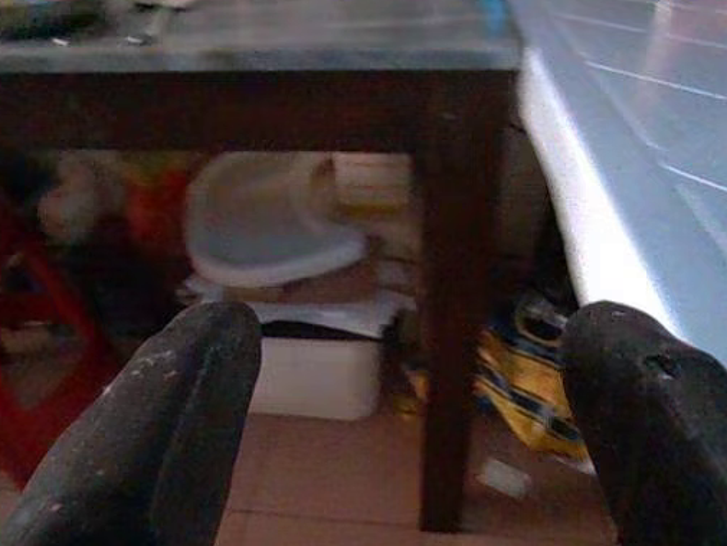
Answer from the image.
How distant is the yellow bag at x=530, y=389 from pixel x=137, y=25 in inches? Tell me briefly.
They're about 26.4 inches apart.

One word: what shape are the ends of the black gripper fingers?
Rounded

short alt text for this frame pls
Gripper facing clutter under a table

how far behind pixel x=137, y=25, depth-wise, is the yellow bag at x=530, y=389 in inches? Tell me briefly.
13.7 inches.

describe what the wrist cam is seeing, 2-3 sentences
The view looks under a dark wooden table with a greyish top, where a white bin and other clutter are stored on a tiled floor. A yellow and dark patterned bag sits to the right of the table leg, and part of a red frame shows at the left. Two black gripper fingers are in the foreground, and the image is rather blurry.

